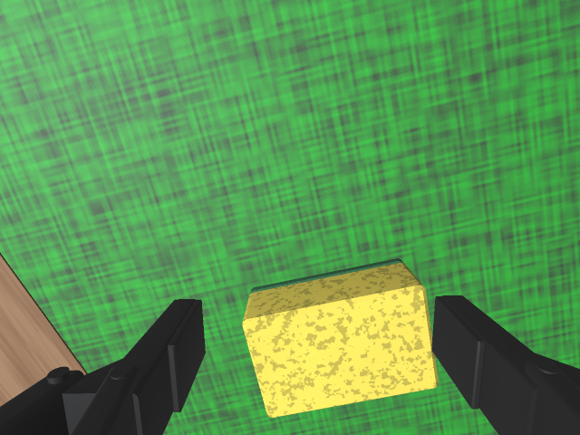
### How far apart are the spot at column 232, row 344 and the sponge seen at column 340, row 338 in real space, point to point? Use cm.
I get 7.9 cm.

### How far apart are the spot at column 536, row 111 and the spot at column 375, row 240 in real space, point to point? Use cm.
I get 10.8 cm.

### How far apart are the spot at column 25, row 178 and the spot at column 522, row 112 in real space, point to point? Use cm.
I get 27.2 cm.

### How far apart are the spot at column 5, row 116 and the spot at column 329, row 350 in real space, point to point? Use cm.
I get 21.0 cm.

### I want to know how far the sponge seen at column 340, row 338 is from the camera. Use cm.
Approximately 17.3 cm.

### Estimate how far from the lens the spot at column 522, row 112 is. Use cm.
The camera is 18.6 cm from the spot at column 522, row 112.

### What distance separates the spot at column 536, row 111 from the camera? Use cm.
Maybe 18.6 cm.

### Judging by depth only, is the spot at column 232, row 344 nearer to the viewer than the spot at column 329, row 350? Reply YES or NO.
NO

